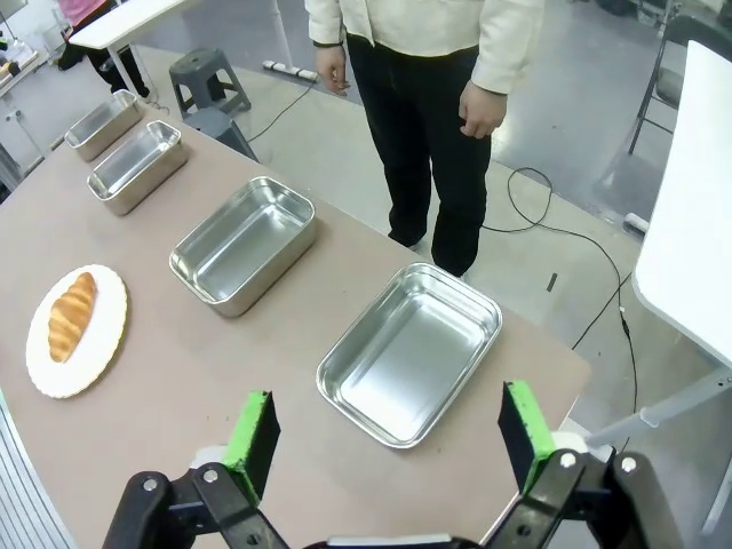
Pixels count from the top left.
I want the one farther from the camera, point (590, 73) or point (587, 351).
Point (590, 73) sits farther back.
I want the one farther from the camera, point (416, 216) or point (299, 119).
Point (299, 119) sits farther back.
I want the one farther from the camera, point (98, 82) or point (76, 321).
Point (98, 82) sits farther back.
distance from point (55, 108) to point (587, 351)? Answer in feet.
Close to 13.5 ft.
Tell me how far into the scene point (55, 108) sits, measured from the camera. Answer in feet.
I'd say 8.6 ft.
Please compute the straight-line distance between point (416, 216) and point (76, 321). Answer in feet.
They're about 3.7 ft apart.
